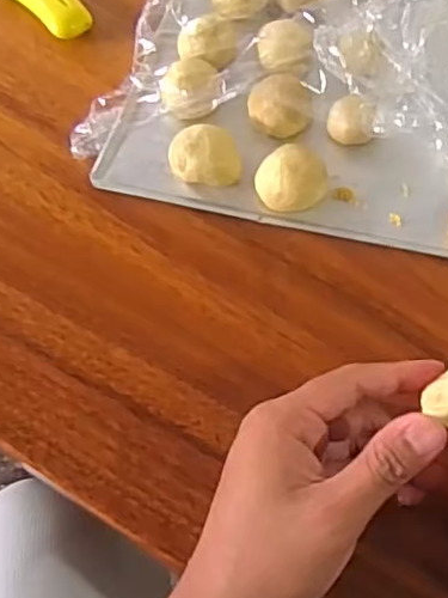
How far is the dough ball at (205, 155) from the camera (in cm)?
48.2
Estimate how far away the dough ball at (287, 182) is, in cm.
46.9
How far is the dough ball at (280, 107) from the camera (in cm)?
49.9
